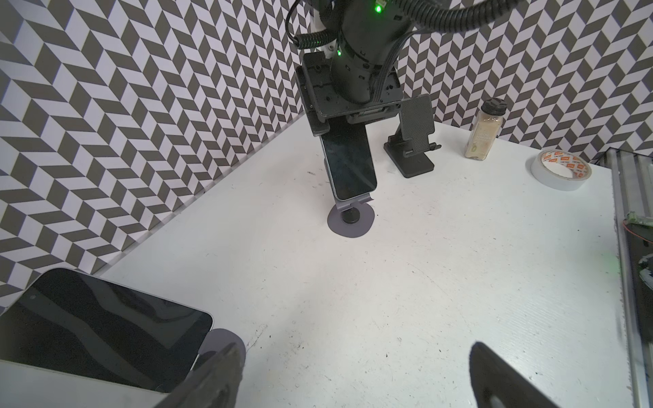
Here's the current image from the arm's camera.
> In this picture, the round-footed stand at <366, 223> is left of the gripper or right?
Right.
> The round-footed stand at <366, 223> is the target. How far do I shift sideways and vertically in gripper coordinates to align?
Right by 0.031 m / down by 0.095 m.
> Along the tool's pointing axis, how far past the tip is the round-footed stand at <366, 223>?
0.301 m.
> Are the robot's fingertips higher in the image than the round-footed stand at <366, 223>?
No.
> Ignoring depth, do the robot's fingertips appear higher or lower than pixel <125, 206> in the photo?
Lower.
